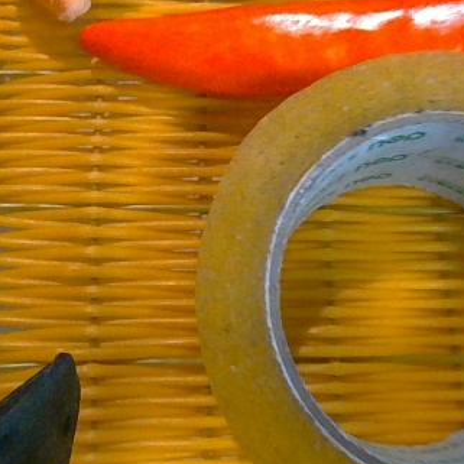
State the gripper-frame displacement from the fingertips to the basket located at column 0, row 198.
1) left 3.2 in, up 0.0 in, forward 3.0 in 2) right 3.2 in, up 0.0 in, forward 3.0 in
1
